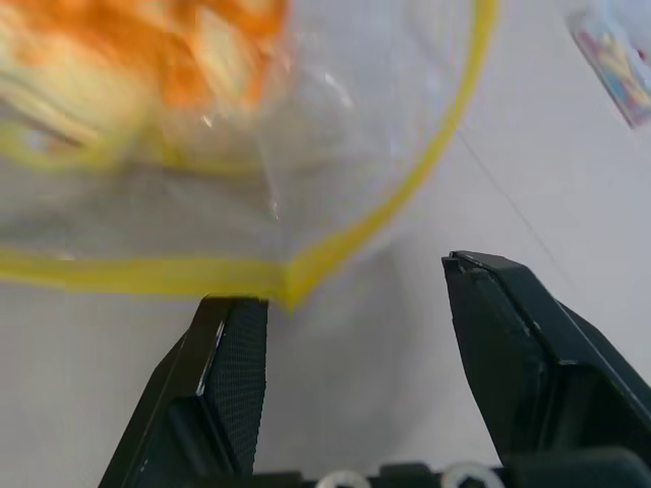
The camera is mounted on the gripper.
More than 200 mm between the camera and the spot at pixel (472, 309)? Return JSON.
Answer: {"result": false}
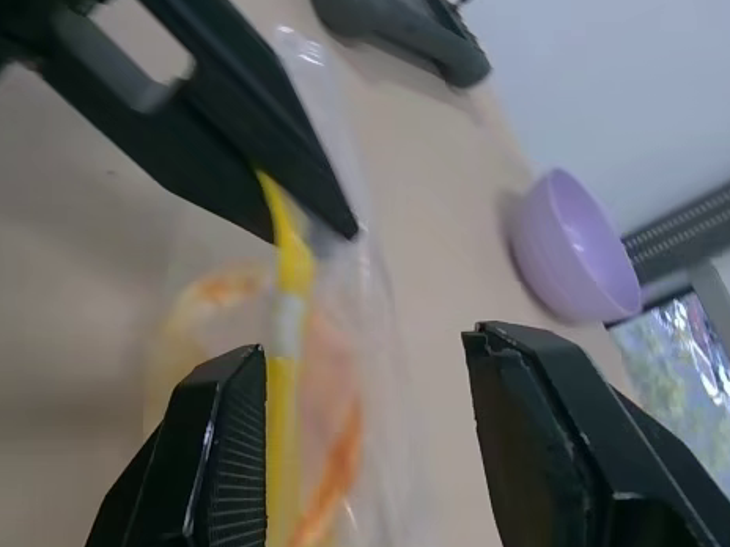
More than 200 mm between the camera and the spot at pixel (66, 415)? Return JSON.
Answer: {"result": false}
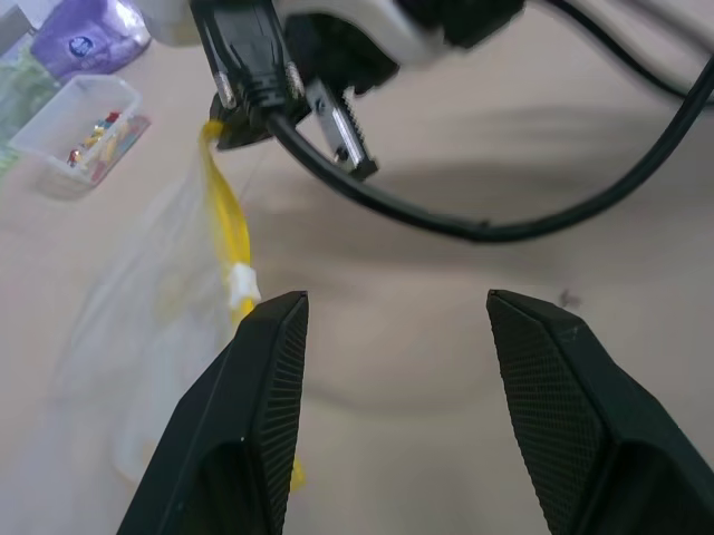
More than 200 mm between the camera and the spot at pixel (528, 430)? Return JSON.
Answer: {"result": false}
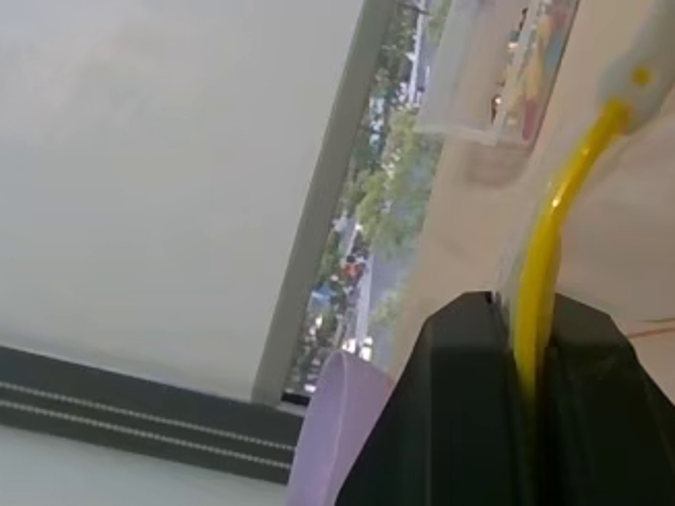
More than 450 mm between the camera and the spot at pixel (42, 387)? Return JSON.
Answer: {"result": true}
